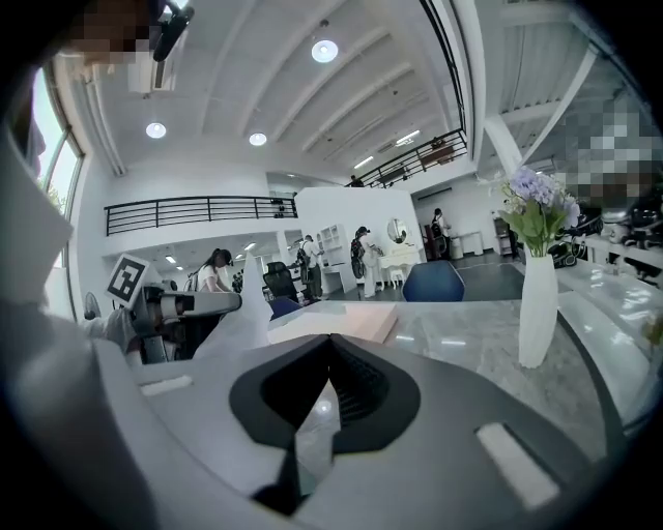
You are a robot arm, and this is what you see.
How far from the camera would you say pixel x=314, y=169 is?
6.87 m
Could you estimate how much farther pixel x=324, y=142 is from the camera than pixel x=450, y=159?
2.76 m
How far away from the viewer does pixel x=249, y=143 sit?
4.88 m
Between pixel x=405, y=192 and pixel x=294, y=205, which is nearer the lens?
pixel x=405, y=192
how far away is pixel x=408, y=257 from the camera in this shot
2.93 m
